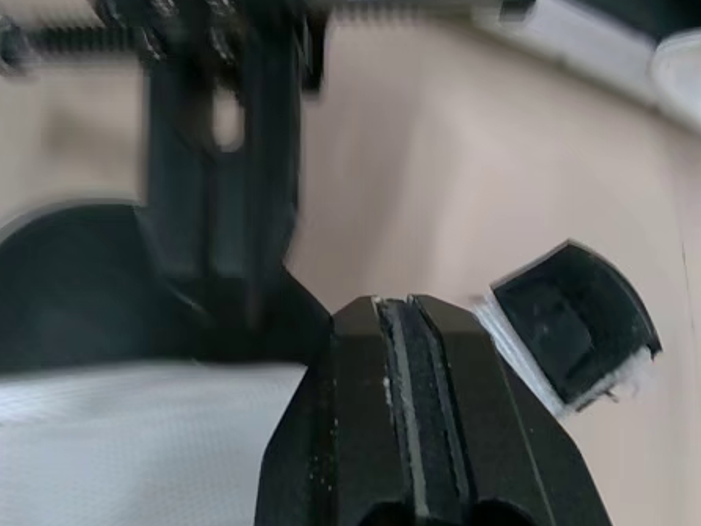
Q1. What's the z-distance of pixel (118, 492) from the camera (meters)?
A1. 0.099

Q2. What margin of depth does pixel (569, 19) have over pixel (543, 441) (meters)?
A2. 0.162

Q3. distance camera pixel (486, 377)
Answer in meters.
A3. 0.071

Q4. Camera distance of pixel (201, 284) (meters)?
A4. 0.113

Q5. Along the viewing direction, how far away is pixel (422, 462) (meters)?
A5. 0.061

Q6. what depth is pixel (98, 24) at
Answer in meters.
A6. 0.115

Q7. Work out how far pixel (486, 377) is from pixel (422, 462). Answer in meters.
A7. 0.014

